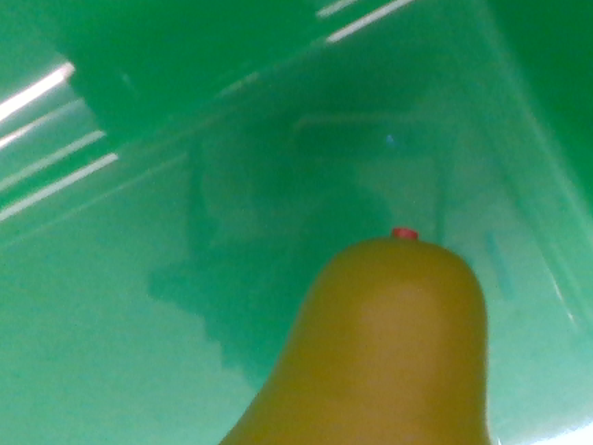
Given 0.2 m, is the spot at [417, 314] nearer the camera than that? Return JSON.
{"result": true}
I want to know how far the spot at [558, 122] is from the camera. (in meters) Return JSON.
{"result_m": 0.213}
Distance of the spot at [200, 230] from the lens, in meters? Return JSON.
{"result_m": 0.222}
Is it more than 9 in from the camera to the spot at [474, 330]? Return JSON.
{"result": false}
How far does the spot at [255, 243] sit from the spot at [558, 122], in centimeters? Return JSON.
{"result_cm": 8.5}
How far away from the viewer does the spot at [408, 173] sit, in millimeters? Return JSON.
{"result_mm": 220}
